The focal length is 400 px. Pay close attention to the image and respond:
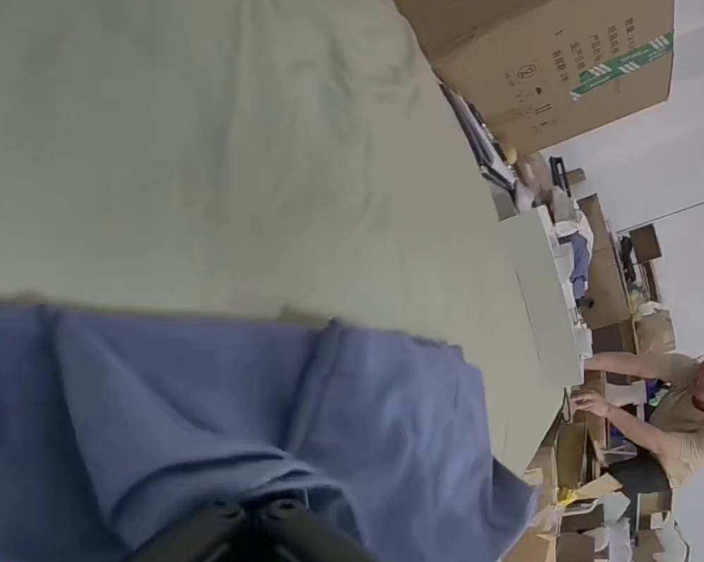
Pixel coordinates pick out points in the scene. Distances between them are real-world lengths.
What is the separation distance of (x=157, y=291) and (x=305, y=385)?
0.068 metres

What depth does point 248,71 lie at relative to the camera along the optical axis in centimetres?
19.3

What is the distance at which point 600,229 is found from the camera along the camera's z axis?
1.457 meters

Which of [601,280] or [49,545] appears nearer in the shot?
[49,545]

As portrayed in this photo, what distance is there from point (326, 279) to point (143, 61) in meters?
0.131

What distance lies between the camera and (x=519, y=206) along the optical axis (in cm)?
77.0

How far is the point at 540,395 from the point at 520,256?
20.8cm

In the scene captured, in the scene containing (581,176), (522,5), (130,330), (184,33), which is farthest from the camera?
(581,176)

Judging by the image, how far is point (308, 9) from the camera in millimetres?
287

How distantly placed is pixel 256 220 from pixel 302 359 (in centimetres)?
6.1

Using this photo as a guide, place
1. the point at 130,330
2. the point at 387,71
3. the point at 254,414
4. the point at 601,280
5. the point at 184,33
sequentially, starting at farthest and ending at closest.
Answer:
the point at 601,280, the point at 387,71, the point at 184,33, the point at 254,414, the point at 130,330

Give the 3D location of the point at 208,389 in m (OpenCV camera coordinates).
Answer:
(-0.045, 0.035, 0.120)

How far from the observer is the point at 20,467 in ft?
0.218

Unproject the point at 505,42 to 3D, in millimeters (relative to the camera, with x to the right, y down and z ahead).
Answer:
(272, -388, 573)

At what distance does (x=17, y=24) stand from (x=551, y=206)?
1.115 meters

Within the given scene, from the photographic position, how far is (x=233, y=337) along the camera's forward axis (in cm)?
13.5

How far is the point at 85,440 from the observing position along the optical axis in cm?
7.7

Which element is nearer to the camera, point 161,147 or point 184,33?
point 161,147

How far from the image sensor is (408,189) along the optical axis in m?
0.315

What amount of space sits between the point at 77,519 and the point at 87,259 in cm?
7.5

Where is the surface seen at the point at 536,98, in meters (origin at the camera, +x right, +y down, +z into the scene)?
(0.396, -0.371, 0.738)

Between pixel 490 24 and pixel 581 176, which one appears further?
pixel 581 176

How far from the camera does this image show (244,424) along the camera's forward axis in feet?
0.414
